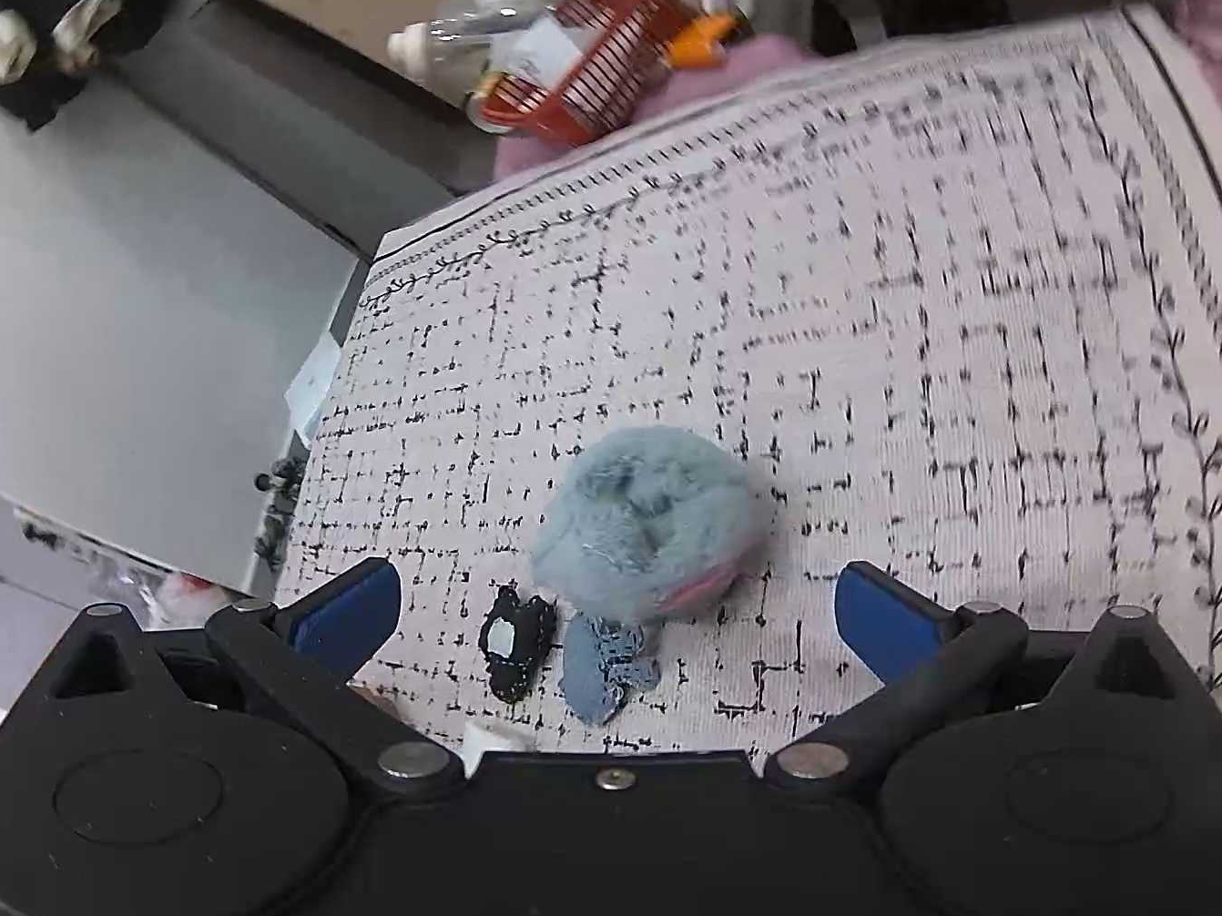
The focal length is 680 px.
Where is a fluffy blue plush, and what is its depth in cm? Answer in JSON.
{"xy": [653, 509], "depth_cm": 26.6}
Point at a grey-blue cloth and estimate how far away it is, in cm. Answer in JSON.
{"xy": [607, 657], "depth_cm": 31.3}
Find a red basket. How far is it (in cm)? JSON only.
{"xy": [607, 69], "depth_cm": 53.0}
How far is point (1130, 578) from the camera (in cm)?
20.6
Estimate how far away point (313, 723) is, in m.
0.06
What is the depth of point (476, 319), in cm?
52.6
